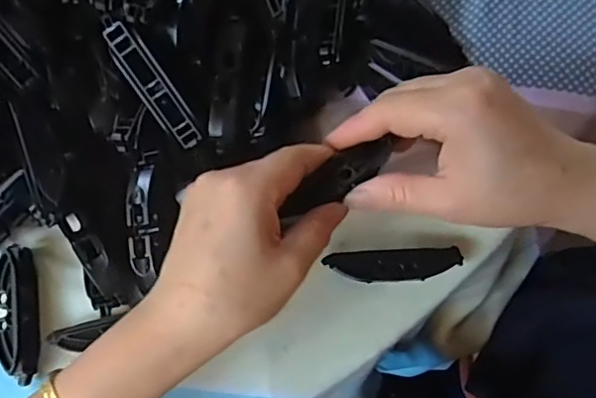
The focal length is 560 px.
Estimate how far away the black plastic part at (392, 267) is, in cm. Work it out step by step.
Edges: (323, 265), (463, 258)
Physical size ≈ 8.4 cm
Size in the image = √((463 - 323)² + (265 - 258)²) = 140 px
Distance from the camera = focal length · physical size / size in the image = 560 · 8.4 / 140 = 33.6 cm
